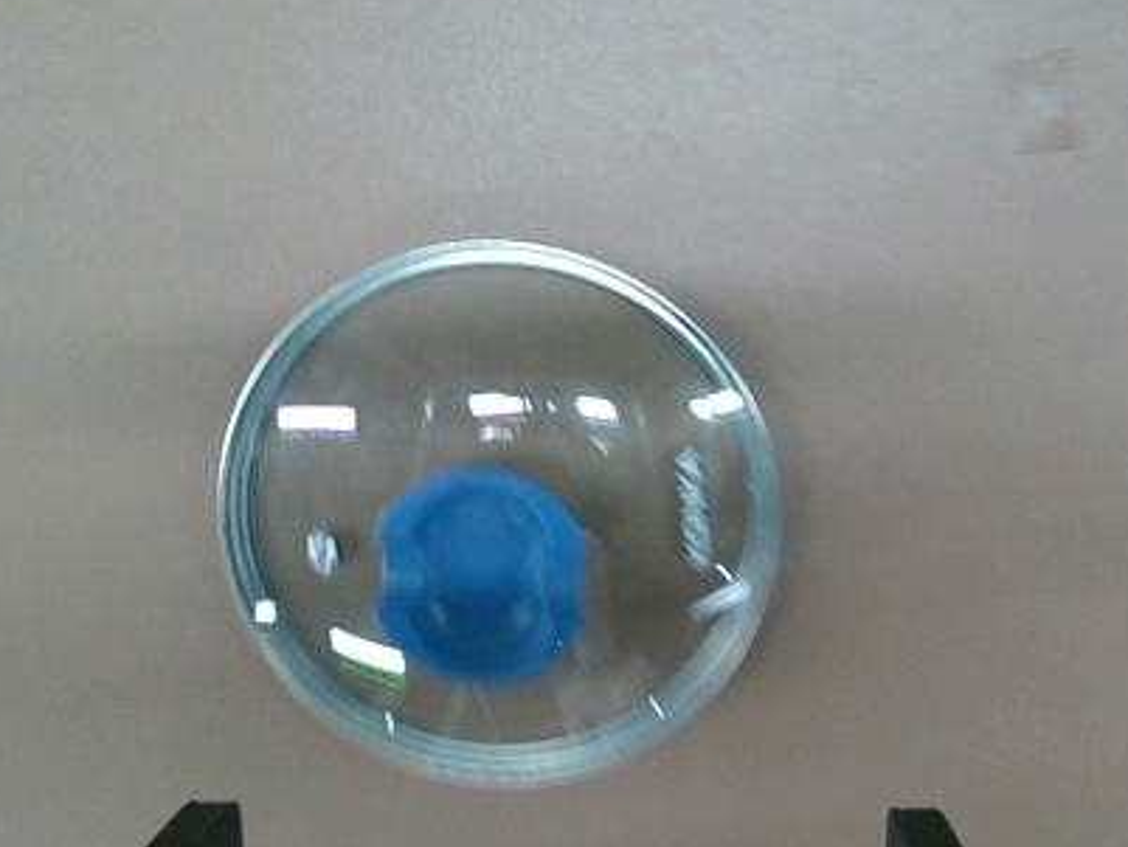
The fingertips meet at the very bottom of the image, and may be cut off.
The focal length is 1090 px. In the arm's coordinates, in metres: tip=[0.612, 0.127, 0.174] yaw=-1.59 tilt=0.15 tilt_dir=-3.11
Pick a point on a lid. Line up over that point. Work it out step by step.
Lid: at (502, 488)
Where the gripper would land: (600, 482)
Offset right in the image ≈ -0.026 m
Offset up in the image ≈ 0.009 m
Image right, in the arm's axes = (cos(yaw), sin(yaw)) = (cos(-1.59), sin(-1.59)) = (-0.019, -1.000)
Image up, in the arm's axes = (-sin(yaw), cos(yaw)) = (1.000, -0.019)
Move = offset right × image right + offset up × image up = -0.026 × (-0.019, -1.000) + 0.009 × (1.000, -0.019) = (0.009, 0.026) m
Goal = tip + move = (0.612, 0.127) + (0.009, 0.026) = (0.621, 0.153) m
Length of the move = √(0.009² + 0.026²) = 0.028 m
Lined up before the move (within 0.02 m)? 0.028 ≥ 0.02, so no
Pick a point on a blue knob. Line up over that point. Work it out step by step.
Blue knob: at (482, 552)
Where the gripper would land: (600, 482)
Offset right in the image ≈ -0.032 m
Offset up in the image ≈ -0.008 m
Image right, in the arm's axes = (cos(yaw), sin(yaw)) = (cos(-1.59), sin(-1.59)) = (-0.019, -1.000)
Image up, in the arm's axes = (-sin(yaw), cos(yaw)) = (1.000, -0.019)
Move = offset right × image right + offset up × image up = -0.032 × (-0.019, -1.000) + (-0.008) × (1.000, -0.019) = (-0.007, 0.032) m
Goal = tip + move = (0.612, 0.127) + (-0.007, 0.032) = (0.605, 0.159) m
Length of the move = √((-0.007)² + 0.032²) = 0.033 m
Lined up before the move (within 0.02 m)? 0.033 ≥ 0.02, so no
